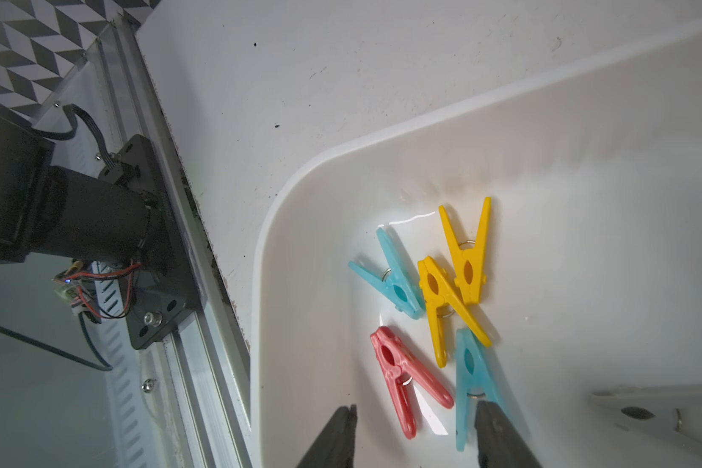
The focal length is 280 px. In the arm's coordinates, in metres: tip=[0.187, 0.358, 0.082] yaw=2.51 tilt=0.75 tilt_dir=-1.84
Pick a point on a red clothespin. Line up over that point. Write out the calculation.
Red clothespin: pixel (393, 369)
Spot straight below the gripper: (436, 377)
Gap right in the picture ≈ -0.023 m
Gap up in the picture ≈ 0.003 m
Picture right, in the arm's axes = (cos(yaw), sin(yaw)) = (cos(2.51), sin(2.51)) = (-0.807, 0.590)
Picture up, in the arm's axes = (-sin(yaw), cos(yaw)) = (-0.590, -0.807)
Move = gap right × picture right + gap up × picture up = -0.023 × (-0.807, 0.590) + 0.003 × (-0.590, -0.807) = (0.017, -0.016) m
Goal = tip + move = (0.187, 0.358) + (0.017, -0.016) = (0.204, 0.342) m
Distance to move = √(0.017² + (-0.016)²) = 0.023 m
Lined up already (within 0.02 m)? 0.023 ≥ 0.02, so no
